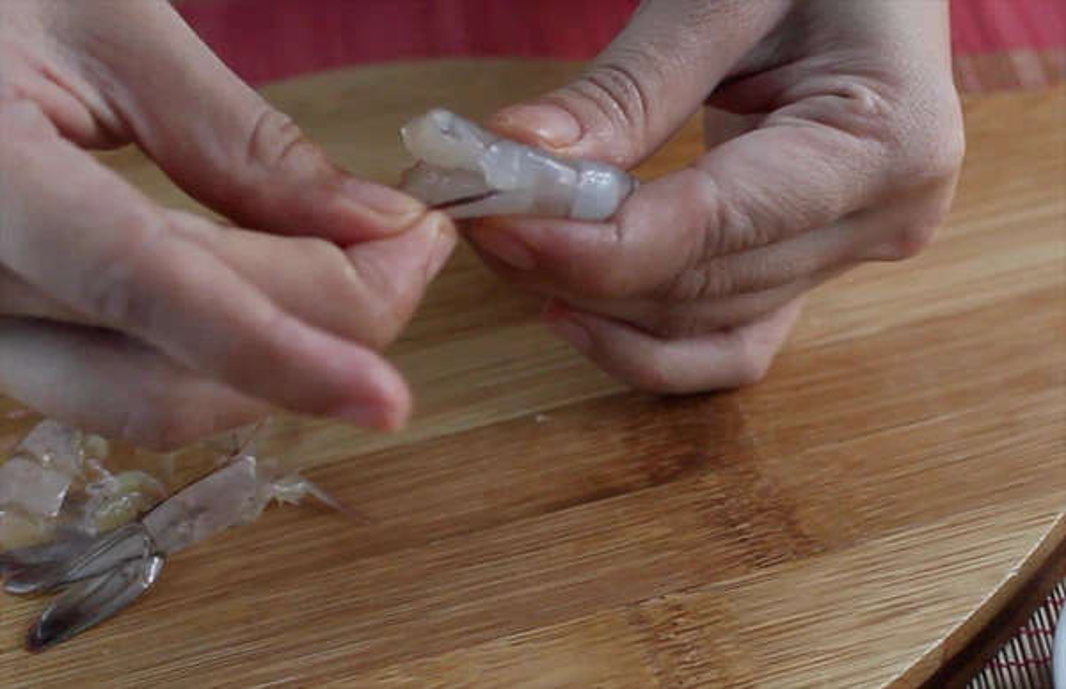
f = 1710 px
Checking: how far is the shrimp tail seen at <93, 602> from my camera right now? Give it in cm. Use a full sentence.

The depth of the shrimp tail seen at <93, 602> is 28.6 cm.

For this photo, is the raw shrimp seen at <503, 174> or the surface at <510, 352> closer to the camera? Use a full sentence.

Of the raw shrimp seen at <503, 174> and the surface at <510, 352>, the one in front from the camera's view is the raw shrimp seen at <503, 174>.

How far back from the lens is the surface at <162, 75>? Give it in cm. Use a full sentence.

Measured from the camera, the surface at <162, 75> is 24.7 cm away.

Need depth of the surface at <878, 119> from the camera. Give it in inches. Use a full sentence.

In this image, the depth of the surface at <878, 119> is roughly 11.5 in.

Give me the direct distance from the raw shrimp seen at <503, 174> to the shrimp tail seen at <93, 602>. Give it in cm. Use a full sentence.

The real-world distance between the raw shrimp seen at <503, 174> and the shrimp tail seen at <93, 602> is approximately 10.0 cm.

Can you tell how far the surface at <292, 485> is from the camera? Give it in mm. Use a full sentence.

The depth of the surface at <292, 485> is 304 mm.

